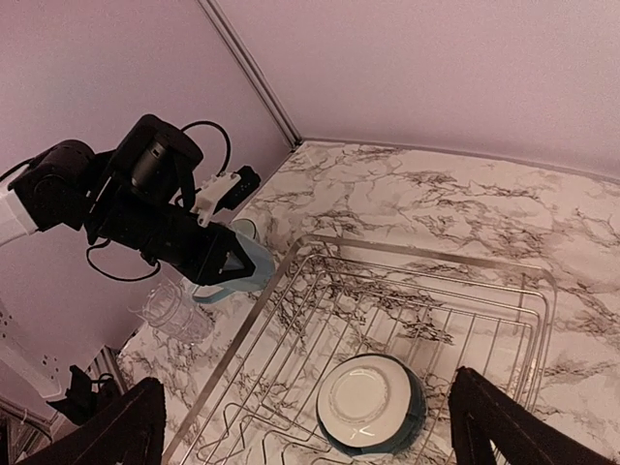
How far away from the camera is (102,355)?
655mm

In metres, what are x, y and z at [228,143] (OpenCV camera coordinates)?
(-0.175, -0.204, 0.762)

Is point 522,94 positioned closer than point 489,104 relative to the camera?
Yes

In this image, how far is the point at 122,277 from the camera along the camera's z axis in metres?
0.679

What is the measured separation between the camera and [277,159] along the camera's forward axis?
0.899 meters

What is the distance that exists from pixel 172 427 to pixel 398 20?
73.4cm

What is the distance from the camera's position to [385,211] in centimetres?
54.2

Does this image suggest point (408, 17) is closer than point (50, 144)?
Yes

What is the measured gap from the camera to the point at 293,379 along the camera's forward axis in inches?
16.39

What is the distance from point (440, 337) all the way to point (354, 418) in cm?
15.9

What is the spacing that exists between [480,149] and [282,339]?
1.514 ft

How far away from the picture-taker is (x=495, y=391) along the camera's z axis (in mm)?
74

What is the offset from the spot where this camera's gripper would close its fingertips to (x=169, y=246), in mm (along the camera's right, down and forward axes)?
(-136, -35, 227)

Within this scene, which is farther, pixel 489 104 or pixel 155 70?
pixel 155 70

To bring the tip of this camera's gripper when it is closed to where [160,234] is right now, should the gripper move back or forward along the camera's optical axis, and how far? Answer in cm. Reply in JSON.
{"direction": "forward", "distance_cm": 21.5}

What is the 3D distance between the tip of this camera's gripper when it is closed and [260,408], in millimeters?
370

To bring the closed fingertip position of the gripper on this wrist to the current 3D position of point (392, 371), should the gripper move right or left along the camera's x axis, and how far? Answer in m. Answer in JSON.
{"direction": "right", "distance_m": 0.083}

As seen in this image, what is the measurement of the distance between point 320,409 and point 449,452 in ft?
0.482

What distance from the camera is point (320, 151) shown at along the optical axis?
77.0 cm

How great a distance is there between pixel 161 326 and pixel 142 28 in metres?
0.610

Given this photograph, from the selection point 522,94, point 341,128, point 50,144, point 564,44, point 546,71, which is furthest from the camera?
point 341,128

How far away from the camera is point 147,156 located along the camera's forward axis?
261mm

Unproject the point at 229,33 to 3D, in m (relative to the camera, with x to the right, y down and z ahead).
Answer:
(-0.175, -0.473, 0.695)

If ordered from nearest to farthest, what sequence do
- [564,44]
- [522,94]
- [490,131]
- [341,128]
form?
[564,44]
[522,94]
[490,131]
[341,128]

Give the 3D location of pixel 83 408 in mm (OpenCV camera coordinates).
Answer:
(-367, 299, 423)

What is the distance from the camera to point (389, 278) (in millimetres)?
452

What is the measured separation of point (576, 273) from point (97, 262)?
844 millimetres
